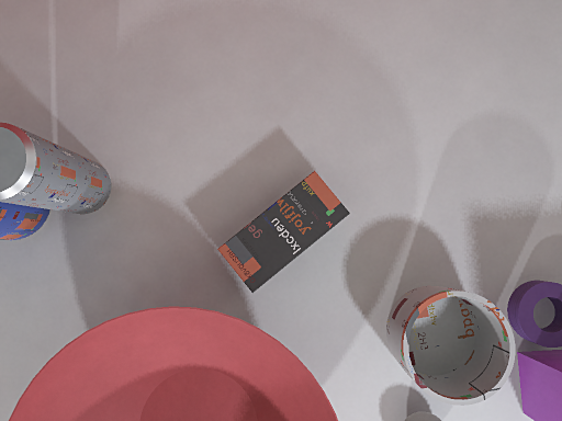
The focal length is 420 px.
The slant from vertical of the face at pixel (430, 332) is 90°.
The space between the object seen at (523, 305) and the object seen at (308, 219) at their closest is 18 cm.
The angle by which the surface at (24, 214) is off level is 90°.
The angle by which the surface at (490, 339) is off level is 88°.
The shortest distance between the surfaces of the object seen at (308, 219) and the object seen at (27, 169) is 12 cm.
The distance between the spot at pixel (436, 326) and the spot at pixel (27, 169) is 36 cm.
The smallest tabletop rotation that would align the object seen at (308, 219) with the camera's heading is 51°.
